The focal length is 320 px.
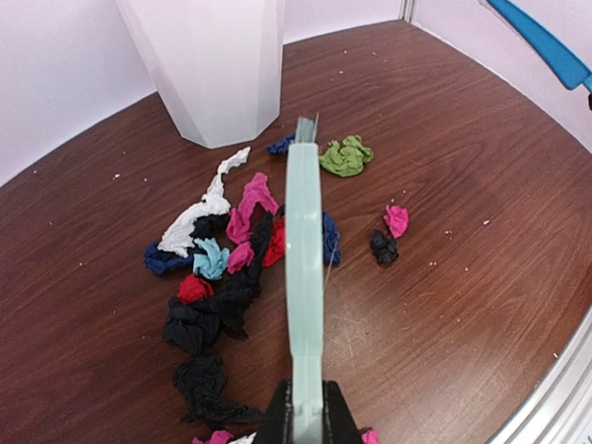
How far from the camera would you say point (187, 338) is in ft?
0.875

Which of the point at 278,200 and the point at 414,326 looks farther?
the point at 278,200

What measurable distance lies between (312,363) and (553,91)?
0.706 m

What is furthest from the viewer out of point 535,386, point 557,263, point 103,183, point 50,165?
point 50,165

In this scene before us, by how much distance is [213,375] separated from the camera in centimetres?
25.9

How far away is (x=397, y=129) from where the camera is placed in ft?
1.436

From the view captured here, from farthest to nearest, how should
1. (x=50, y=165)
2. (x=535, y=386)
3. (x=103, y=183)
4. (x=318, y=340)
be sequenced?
(x=50, y=165)
(x=103, y=183)
(x=535, y=386)
(x=318, y=340)

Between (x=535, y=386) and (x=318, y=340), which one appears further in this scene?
(x=535, y=386)

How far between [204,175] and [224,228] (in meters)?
0.092

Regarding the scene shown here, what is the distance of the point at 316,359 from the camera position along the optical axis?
8.4 cm

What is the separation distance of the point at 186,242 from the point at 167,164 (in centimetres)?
14.6

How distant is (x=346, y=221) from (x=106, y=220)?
30.9cm

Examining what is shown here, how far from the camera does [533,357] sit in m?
0.251

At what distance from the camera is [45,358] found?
0.883 ft

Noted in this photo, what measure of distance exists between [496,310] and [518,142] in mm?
308

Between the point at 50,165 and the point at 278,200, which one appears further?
the point at 50,165

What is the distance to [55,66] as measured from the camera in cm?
38.9

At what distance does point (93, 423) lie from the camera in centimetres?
23.5

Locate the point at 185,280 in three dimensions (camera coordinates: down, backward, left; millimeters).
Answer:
(57, -293, 107)

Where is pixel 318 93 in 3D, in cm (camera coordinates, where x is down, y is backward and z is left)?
(-21.0, -49.0, -3.6)

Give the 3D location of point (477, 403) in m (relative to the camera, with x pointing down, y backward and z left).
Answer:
(0.174, -0.236, -0.175)

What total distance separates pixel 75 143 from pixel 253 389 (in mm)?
512

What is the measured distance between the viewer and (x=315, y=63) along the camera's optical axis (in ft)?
1.792
